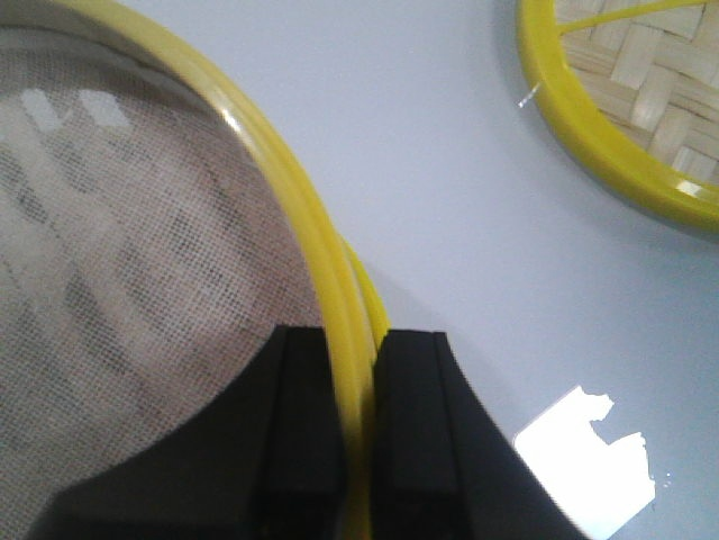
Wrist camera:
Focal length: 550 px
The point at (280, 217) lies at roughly 14 centimetres from the camera.
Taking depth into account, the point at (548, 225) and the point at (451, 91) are 8 centimetres apart.
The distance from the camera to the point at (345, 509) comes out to 8 centimetres.
